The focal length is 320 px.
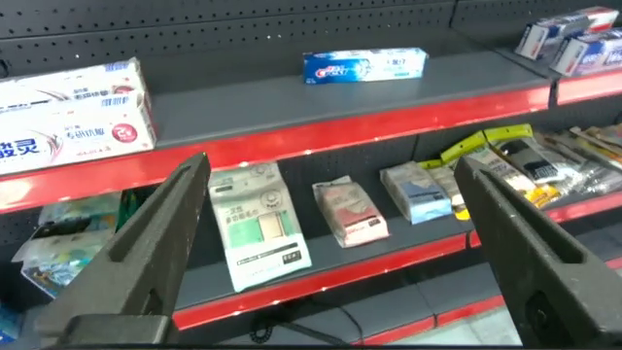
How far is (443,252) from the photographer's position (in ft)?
2.734

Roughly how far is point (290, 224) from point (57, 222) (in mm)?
481

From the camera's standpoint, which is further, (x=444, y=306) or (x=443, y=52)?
(x=444, y=306)

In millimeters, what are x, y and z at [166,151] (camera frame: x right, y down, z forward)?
(-191, -42, 429)

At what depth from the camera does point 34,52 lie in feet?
1.934

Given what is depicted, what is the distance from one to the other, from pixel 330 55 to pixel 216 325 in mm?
904

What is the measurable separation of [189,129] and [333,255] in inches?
18.93

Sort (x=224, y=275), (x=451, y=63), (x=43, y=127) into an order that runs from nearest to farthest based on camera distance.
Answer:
(x=43, y=127) < (x=451, y=63) < (x=224, y=275)

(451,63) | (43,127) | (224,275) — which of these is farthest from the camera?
(224,275)

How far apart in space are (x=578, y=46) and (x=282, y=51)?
1.694 feet

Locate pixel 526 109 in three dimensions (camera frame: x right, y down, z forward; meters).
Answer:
(0.370, -0.125, 0.543)

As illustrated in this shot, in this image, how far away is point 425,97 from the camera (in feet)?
1.613

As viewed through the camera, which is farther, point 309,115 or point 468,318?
point 468,318

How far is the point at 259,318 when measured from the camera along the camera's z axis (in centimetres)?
106.1

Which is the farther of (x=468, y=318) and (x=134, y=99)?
(x=468, y=318)

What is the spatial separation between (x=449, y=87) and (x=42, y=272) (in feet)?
2.691

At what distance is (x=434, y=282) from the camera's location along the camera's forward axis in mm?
1160

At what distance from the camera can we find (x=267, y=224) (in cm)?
76.7

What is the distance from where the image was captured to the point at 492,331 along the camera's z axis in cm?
116.3

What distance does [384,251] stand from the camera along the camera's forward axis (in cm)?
79.6

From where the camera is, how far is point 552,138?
1.058 m

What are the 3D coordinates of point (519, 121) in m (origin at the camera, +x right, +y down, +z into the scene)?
(0.685, -0.201, 1.040)

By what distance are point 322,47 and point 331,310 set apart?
83.0 centimetres
